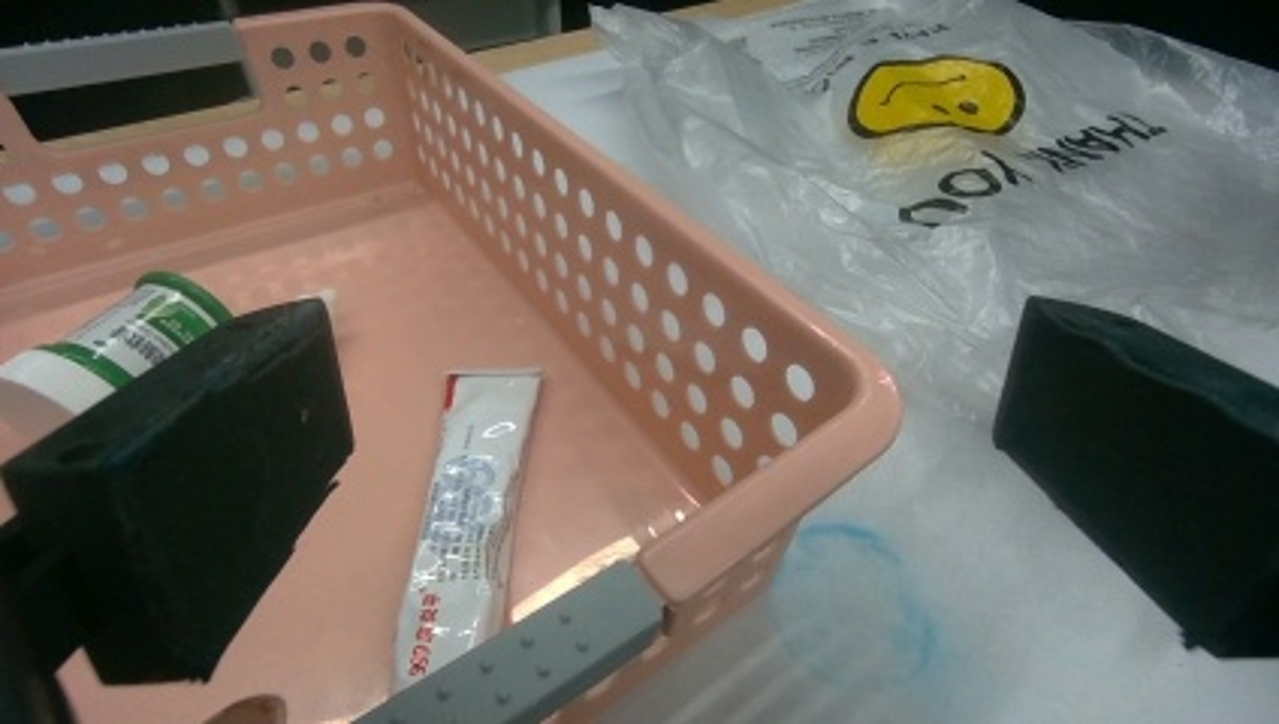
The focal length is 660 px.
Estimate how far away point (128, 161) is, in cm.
26.3
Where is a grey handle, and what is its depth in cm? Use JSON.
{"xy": [529, 665], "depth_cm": 8.6}
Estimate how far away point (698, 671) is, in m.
0.168
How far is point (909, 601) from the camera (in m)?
0.183
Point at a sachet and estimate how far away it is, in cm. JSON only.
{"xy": [463, 511], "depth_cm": 18.2}
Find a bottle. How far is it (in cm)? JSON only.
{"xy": [122, 342], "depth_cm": 19.3}
